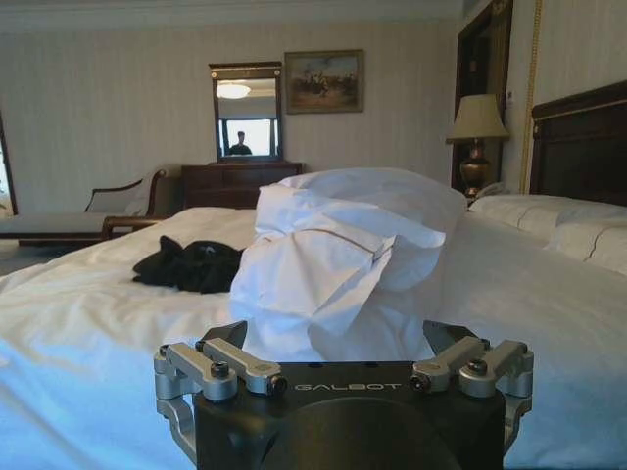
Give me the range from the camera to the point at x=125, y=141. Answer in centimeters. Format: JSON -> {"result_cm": 415}
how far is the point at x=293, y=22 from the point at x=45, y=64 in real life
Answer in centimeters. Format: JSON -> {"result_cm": 263}
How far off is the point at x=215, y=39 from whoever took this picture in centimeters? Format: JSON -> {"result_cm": 391}
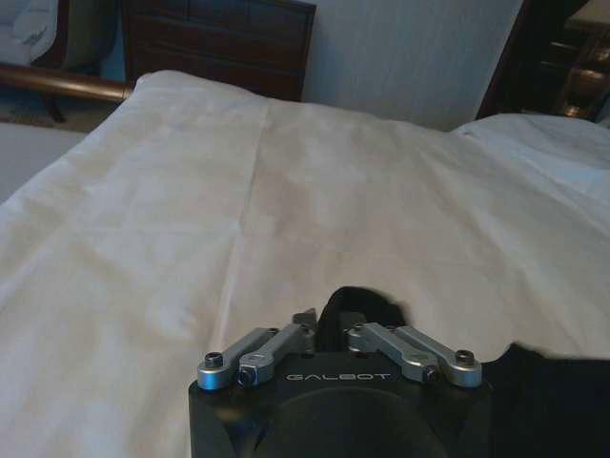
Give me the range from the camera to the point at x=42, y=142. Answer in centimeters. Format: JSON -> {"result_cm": 97}
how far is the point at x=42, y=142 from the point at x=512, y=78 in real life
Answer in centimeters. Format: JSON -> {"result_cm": 313}
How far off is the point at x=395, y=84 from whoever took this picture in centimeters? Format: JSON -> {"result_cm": 303}
